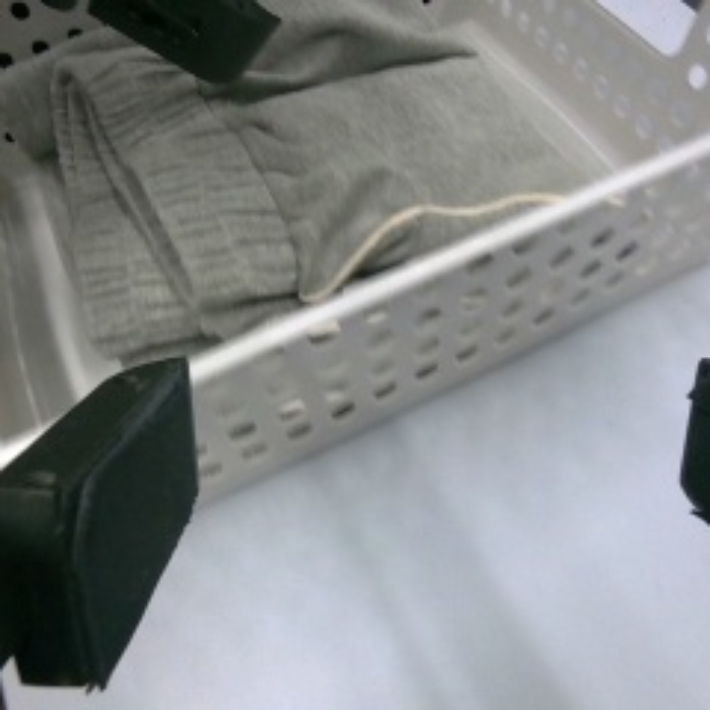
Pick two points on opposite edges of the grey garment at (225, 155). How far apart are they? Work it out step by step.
Actual size ≈ 19.3 cm
Edge pixels: (71, 223), (470, 50)
Size in pixels = √((470 − 71)² + (223 − 50)²) = 435 px
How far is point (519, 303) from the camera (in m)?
0.198
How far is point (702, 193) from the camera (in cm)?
19.4
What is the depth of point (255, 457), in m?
0.197
